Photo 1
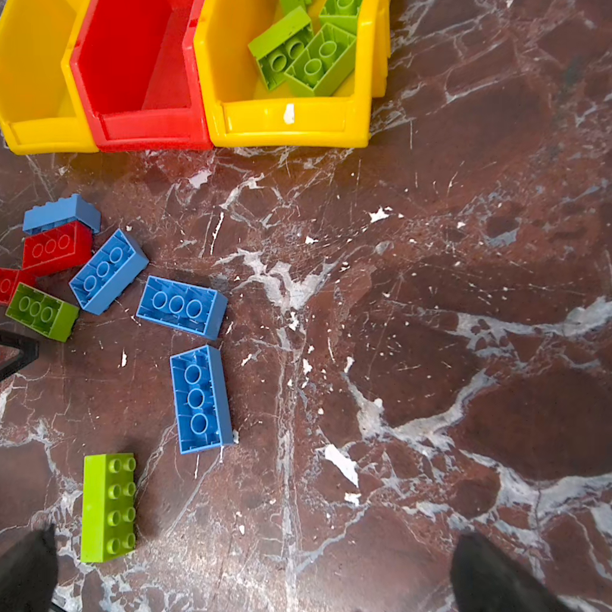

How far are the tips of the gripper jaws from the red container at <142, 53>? 425 millimeters
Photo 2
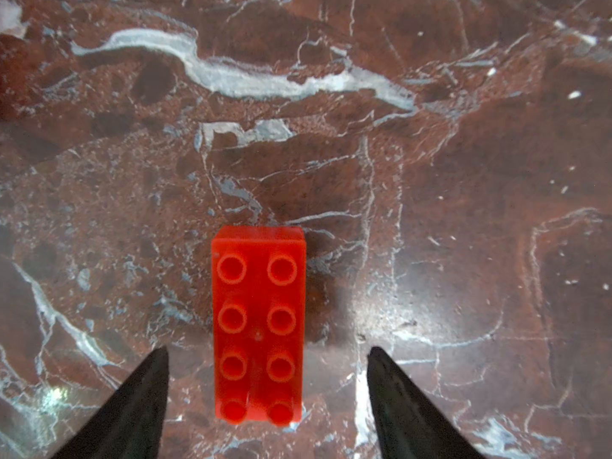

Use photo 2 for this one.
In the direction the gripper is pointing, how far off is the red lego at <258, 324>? 8 millimeters
